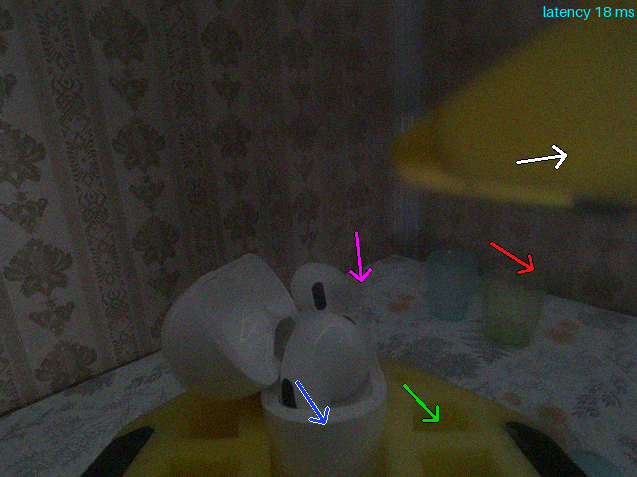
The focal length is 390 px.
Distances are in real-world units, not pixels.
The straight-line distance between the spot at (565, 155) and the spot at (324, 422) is 5.6 centimetres.
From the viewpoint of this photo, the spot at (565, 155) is 6.2 centimetres away.
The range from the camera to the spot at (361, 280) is 78.2 centimetres.
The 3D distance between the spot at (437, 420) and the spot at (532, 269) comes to 78.0 centimetres.
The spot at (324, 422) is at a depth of 5.5 centimetres.
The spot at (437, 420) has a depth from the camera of 6.9 centimetres.
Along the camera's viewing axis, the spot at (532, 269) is 74.6 centimetres out.
